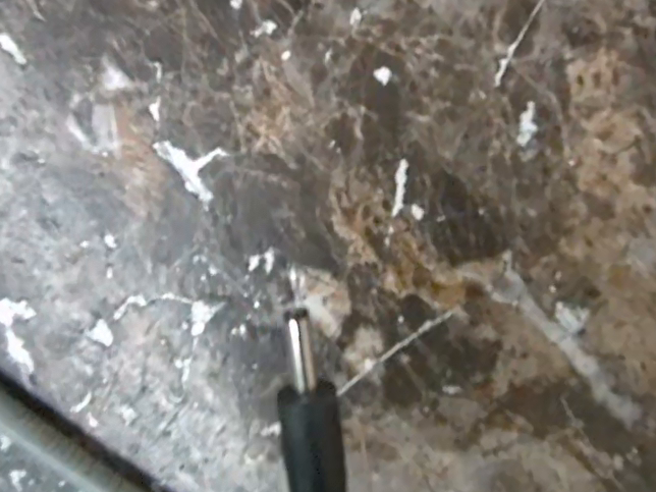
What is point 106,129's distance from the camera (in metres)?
0.13

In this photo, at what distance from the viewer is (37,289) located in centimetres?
14.1

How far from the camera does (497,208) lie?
0.14 metres

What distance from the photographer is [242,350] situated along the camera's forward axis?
0.14 meters

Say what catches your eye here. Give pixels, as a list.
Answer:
- plug [307,395]

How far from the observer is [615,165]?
0.13 metres

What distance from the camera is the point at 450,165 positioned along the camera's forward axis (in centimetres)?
13.3

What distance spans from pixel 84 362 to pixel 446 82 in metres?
0.09

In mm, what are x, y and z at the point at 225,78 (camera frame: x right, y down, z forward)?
(-20, -31, 131)

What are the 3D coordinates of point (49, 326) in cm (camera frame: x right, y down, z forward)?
(-5.7, 1.5, 14.2)

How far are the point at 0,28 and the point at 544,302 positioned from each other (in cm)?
11.8

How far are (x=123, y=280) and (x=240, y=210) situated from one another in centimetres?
2.7

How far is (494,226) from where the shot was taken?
0.14 meters

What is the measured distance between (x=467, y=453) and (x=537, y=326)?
0.03 meters

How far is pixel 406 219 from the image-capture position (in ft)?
0.45
